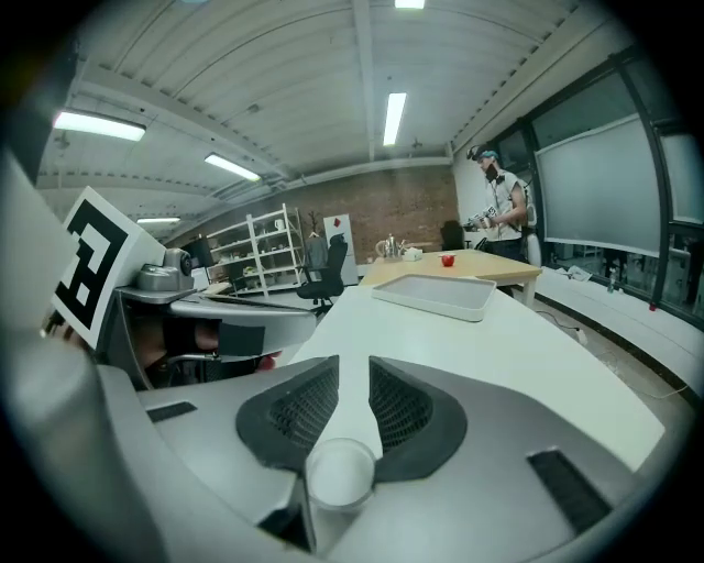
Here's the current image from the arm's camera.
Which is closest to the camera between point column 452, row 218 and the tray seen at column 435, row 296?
The tray seen at column 435, row 296
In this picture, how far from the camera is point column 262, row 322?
About 109 mm
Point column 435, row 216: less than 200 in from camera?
Yes
